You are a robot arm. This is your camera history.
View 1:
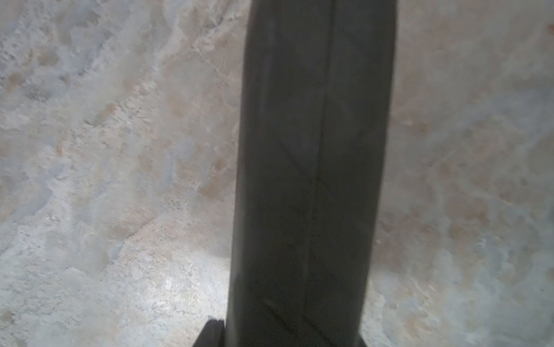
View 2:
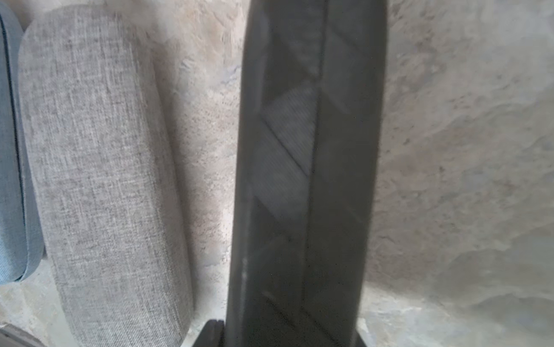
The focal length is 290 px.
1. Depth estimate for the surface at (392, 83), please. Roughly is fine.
Approx. 0.11m
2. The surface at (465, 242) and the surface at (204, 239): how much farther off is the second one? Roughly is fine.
Approx. 0.04m
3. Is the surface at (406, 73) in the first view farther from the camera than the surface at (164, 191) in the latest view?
No
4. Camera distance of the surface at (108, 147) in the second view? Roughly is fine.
Approx. 0.12m
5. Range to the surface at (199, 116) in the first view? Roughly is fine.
Approx. 0.12m
